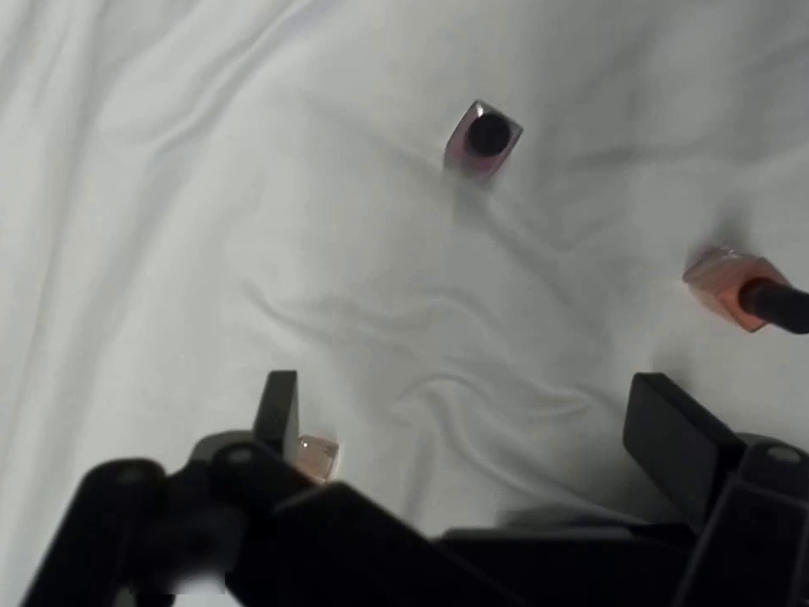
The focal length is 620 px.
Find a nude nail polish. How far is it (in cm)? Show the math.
Position in the image: (740, 285)
Endpoints: (737, 323), (774, 267)
Span in the image = sqrt((774 - 737)**2 + (323 - 267)**2) = 67 px
Actual span ~ 3.0 cm
Distance from the camera = focal length * actual span / span in the image = 620 * 3.0 / 67 = 27.8 cm
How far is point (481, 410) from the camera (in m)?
0.356
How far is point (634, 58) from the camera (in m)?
0.309
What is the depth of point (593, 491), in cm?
35.8
